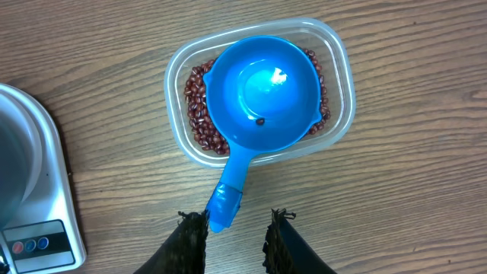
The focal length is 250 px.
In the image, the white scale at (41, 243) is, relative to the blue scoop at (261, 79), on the left.
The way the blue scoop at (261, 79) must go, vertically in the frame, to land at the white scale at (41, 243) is down.
